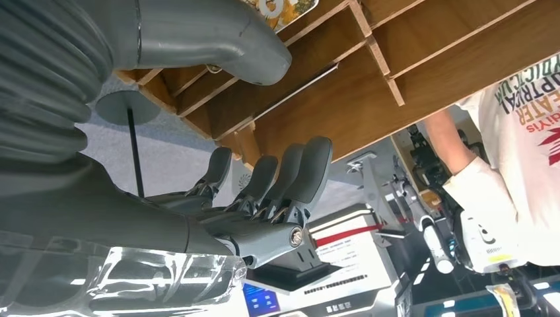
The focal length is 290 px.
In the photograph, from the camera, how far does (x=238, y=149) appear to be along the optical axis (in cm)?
18.7

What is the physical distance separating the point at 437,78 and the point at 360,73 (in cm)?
4.6

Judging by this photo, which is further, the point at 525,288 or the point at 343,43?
the point at 525,288

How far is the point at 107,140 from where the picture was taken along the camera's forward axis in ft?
4.915

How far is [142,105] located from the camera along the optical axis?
4.514 ft

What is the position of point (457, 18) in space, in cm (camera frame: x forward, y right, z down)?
(14.0, 8.9, -7.2)

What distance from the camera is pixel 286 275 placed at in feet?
3.728

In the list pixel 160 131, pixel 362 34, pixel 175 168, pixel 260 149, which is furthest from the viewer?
pixel 175 168

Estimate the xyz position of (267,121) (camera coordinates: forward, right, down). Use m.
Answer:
(0.214, -0.009, -0.031)

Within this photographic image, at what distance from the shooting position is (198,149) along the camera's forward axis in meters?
1.909

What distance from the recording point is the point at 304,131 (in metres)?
0.198

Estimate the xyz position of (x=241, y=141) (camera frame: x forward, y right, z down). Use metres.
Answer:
(0.195, -0.026, -0.014)

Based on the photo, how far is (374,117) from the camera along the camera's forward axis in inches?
7.00

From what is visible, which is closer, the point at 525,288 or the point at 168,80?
the point at 168,80

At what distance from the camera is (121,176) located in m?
1.813

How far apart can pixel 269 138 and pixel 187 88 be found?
75 millimetres

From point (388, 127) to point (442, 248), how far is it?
192.9 cm

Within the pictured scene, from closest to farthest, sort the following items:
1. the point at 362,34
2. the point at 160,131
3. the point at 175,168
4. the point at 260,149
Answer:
the point at 362,34
the point at 260,149
the point at 160,131
the point at 175,168

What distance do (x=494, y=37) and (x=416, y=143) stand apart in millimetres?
2120

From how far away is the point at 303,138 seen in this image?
0.198 metres

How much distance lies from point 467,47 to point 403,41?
0.142 feet

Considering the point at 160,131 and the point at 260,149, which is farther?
the point at 160,131

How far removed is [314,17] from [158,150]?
5.978 ft
